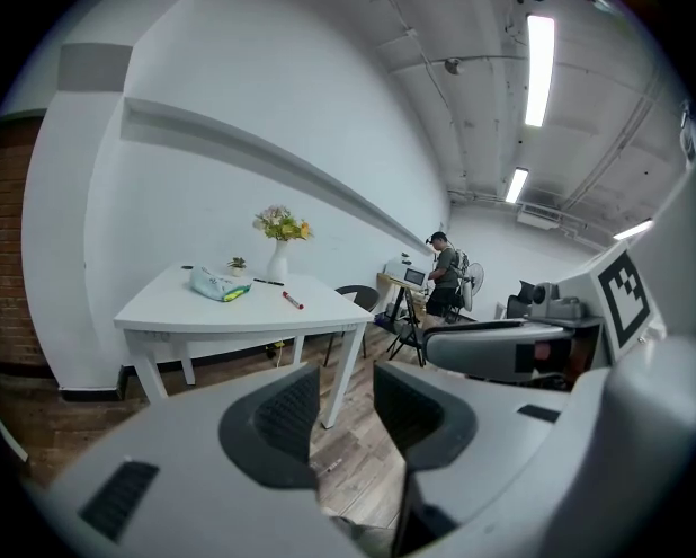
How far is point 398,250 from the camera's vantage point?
8.577 feet

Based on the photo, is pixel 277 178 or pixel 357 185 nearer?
pixel 277 178

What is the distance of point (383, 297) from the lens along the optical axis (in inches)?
105.55

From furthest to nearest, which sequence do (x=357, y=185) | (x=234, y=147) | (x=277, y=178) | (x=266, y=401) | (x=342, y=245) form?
1. (x=342, y=245)
2. (x=357, y=185)
3. (x=277, y=178)
4. (x=234, y=147)
5. (x=266, y=401)

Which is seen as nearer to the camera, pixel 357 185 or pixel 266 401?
pixel 266 401

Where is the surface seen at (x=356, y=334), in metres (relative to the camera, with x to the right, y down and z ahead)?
(0.034, 0.225, 0.666)

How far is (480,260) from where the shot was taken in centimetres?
366.5

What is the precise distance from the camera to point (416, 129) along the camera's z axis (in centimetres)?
175.0

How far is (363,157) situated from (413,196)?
4.069 feet

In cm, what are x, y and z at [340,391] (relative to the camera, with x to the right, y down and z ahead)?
(-3.5, 54.4, 72.6)

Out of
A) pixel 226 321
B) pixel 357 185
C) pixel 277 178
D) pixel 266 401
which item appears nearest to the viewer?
pixel 266 401

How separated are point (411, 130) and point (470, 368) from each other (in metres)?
2.63

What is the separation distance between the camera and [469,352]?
0.281ft

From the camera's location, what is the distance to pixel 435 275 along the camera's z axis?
200.0cm

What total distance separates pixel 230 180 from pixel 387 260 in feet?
6.93

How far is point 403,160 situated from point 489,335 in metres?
2.27

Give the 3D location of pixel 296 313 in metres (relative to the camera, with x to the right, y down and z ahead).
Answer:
(-0.157, 0.107, 0.500)

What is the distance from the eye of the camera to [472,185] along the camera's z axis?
3.15 m

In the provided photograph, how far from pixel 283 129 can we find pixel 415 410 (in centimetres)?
117.3

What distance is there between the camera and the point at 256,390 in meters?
0.07

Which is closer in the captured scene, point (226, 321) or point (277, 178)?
point (226, 321)

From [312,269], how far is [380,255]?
43.43 inches

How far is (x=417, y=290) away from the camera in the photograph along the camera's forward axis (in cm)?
200.5
